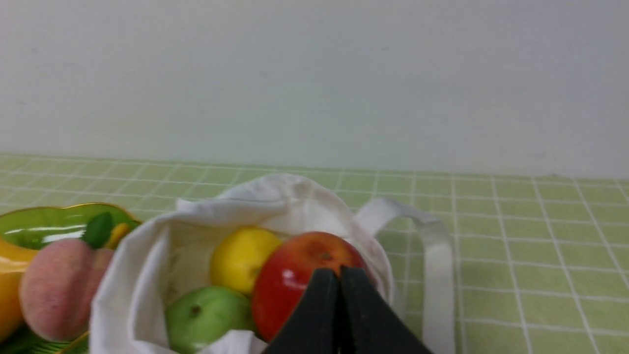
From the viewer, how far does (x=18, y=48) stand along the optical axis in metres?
0.65

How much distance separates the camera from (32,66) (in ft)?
2.17

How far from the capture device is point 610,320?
36.0 centimetres

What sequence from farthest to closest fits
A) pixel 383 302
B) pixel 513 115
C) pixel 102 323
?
pixel 513 115
pixel 102 323
pixel 383 302

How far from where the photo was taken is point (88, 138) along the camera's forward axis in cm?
71.1

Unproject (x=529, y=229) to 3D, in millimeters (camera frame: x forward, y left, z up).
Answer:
(479, -220, -48)

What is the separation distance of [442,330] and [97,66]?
577 millimetres

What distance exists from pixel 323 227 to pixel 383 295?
0.12m

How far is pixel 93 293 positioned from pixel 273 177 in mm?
166

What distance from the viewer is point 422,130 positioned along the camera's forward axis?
583 millimetres

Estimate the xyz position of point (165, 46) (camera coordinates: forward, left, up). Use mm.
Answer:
(597, 211, 184)

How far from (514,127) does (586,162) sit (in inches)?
4.05

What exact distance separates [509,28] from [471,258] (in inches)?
10.14

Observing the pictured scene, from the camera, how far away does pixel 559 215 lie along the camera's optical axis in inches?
19.70

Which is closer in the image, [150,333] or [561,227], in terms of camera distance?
[150,333]

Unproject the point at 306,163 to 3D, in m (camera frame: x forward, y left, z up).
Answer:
(0.651, 0.026, 0.032)

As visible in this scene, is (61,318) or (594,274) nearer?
(61,318)

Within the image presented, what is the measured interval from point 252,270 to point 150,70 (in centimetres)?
41.0

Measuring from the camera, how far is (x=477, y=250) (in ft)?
1.48

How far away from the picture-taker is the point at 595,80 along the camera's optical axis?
50.5 cm

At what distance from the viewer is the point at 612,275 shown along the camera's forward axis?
40.9 centimetres

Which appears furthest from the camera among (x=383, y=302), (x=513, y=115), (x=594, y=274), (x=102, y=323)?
(x=513, y=115)
